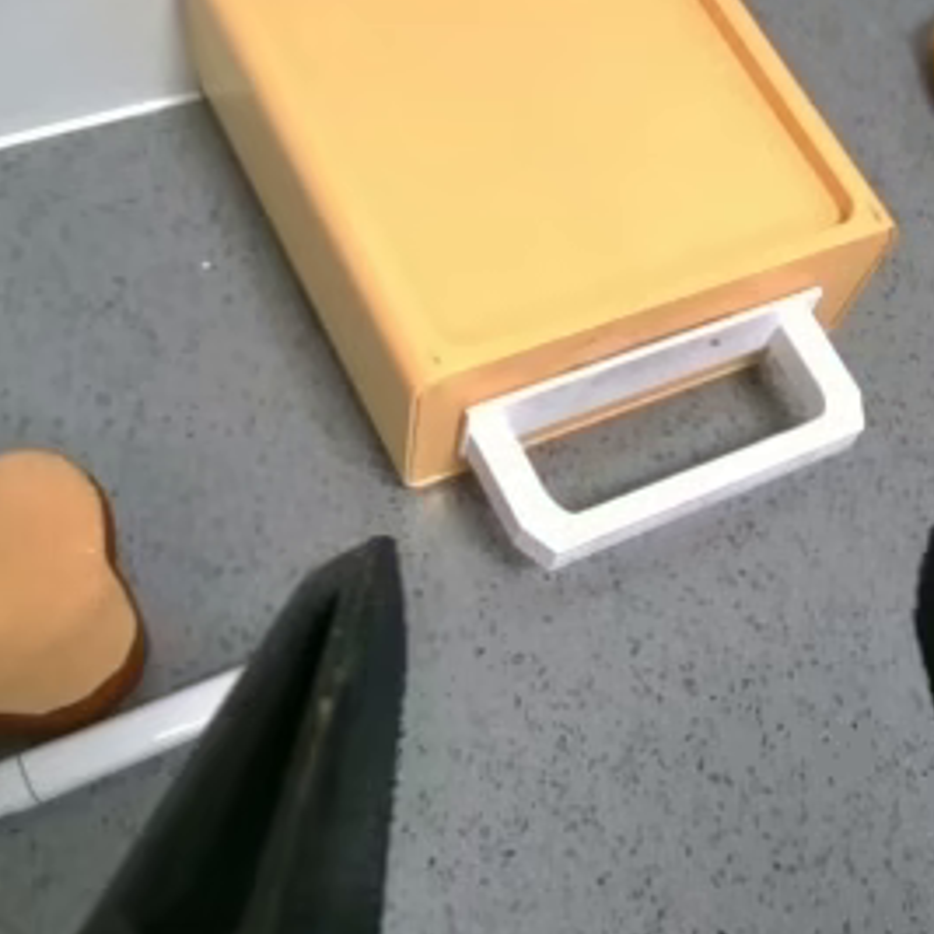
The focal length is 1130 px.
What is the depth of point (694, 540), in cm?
43.8
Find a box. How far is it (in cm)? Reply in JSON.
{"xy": [522, 169], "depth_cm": 38.9}
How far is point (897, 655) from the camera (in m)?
0.437
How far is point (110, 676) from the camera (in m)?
0.359
